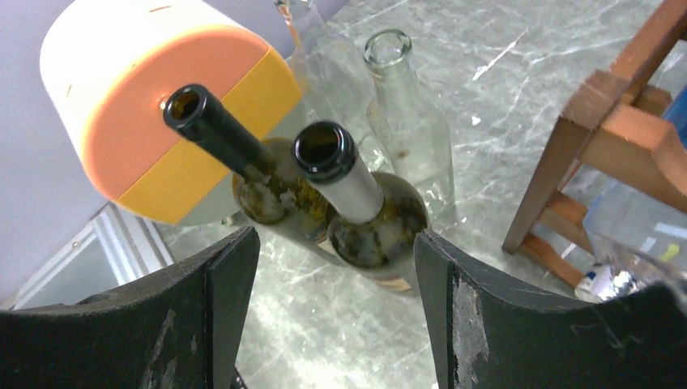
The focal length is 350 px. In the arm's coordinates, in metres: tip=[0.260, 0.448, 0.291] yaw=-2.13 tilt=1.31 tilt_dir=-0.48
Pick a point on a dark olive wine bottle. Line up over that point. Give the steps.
Dark olive wine bottle: pixel (377, 223)
Where the gripper would land: (416, 309)
Error right in the image ~ 0.005 m (measured parallel to the ground, though from here the point appears left of the landing spot)
Error up in the image ~ 0.027 m
Image right, in the arm's axes = (cos(yaw), sin(yaw)) = (cos(-2.13), sin(-2.13)) = (-0.531, -0.848)
Image up, in the arm's axes = (-sin(yaw), cos(yaw)) = (0.848, -0.531)
Move = error right * image right + error up * image up = 0.005 * (-0.531, -0.848) + 0.027 * (0.848, -0.531) = (0.020, -0.019) m
Goal = tip + move = (0.260, 0.448) + (0.020, -0.019) = (0.280, 0.429) m
Length of the move = sqrt(0.020**2 + (-0.019)**2) = 0.028 m
Lined up before moving (within 0.02 m)? 0.028 >= 0.02, so no
